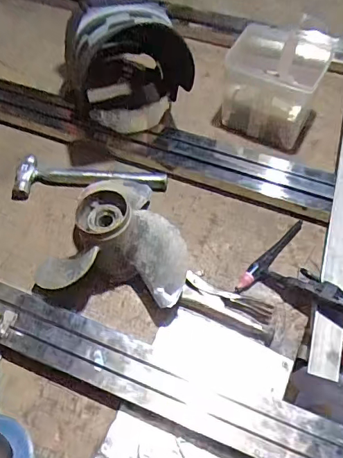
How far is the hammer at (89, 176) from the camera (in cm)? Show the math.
Opposite edges: (14, 178), (168, 178)
Actual size parallel to the image plane ~ 27.4 cm
Size in pixels = 168 - 14 = 154 px
Focal length ~ 450 px
Distance from the camera = focal length * actual size / size in pixels = 450 * 27.4 / 154 = 80.1 cm
